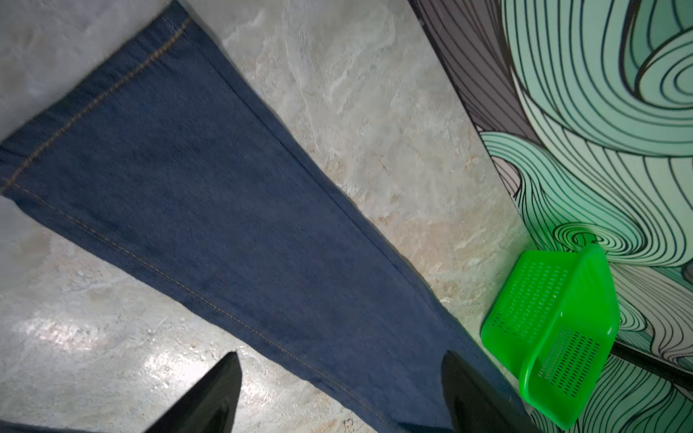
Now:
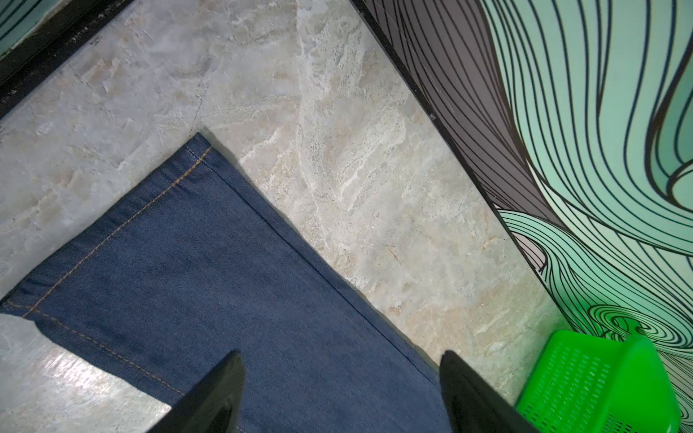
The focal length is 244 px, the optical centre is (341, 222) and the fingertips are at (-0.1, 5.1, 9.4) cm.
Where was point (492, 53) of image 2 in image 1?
out of view
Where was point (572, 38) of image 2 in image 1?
out of view
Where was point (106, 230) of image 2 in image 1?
[82, 102]
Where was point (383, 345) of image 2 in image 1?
[373, 252]
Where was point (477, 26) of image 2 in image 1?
out of view
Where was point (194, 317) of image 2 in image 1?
[187, 210]
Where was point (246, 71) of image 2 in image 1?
out of view
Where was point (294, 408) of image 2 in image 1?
[292, 306]
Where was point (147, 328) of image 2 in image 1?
[138, 217]
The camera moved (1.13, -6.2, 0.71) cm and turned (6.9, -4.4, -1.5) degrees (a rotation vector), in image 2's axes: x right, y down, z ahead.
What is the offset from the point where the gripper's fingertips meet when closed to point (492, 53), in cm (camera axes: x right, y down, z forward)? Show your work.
Match in image 1: out of view, so can't triangulate
Estimated depth ≈ 21.8 cm
Right of the camera ≈ 13.6 cm
Down from the camera ≈ -14.2 cm
Offset = (right, down, depth) − fingertips = (13.6, -14.2, 21.8) − (-0.1, 5.1, 9.4) = (13.7, -19.3, 12.4) cm
Between the fingers? no
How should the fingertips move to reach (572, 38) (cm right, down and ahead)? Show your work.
Match in image 1: out of view, so can't triangulate
Estimated depth ≈ 17.8 cm
Right of the camera ≈ 17.0 cm
Down from the camera ≈ -12.7 cm
Offset = (right, down, depth) − fingertips = (17.0, -12.7, 17.8) − (-0.1, 5.1, 9.4) = (17.1, -17.8, 8.4) cm
Between the fingers? no
